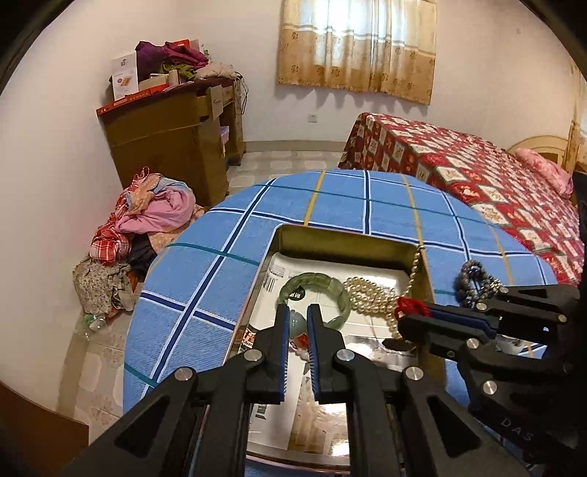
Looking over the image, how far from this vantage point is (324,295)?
0.706 feet

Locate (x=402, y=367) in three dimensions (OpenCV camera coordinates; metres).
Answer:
(0.091, 0.098, 0.160)

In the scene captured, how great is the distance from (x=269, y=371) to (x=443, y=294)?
0.746 feet

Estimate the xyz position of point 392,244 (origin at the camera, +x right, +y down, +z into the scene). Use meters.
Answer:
(0.096, -0.008, 0.212)

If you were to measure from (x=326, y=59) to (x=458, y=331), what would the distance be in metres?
2.142

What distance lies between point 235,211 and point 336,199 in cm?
14.7

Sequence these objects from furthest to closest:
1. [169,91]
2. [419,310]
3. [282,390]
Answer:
[169,91]
[419,310]
[282,390]

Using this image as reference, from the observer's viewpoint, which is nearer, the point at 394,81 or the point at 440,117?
the point at 394,81

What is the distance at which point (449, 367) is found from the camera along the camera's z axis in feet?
0.505

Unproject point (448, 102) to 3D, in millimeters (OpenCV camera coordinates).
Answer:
(1597, -1586, 1562)

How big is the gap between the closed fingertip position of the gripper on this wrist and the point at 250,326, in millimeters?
64

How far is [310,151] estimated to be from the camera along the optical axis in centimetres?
209.7

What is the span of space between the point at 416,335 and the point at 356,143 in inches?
55.24

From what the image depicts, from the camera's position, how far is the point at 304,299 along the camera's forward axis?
0.694ft

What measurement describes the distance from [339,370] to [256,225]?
22.9 cm

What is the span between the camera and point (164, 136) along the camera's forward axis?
846mm

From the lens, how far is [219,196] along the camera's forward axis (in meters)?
1.295

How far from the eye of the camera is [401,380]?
6.4 centimetres

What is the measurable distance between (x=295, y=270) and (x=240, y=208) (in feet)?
0.422

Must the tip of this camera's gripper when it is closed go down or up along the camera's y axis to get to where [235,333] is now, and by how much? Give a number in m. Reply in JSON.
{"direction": "down", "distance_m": 0.021}

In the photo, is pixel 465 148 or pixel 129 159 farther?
pixel 129 159

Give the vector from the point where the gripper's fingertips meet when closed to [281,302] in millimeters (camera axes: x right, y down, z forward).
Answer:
(-13, 8, 64)

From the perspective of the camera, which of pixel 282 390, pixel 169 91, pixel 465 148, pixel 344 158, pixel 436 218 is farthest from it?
pixel 344 158

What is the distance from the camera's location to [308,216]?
0.298 m

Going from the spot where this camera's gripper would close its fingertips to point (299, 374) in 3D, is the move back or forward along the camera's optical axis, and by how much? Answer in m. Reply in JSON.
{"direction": "forward", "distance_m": 0.028}

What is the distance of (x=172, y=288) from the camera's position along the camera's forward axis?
204 millimetres

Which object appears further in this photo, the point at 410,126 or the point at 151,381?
the point at 410,126
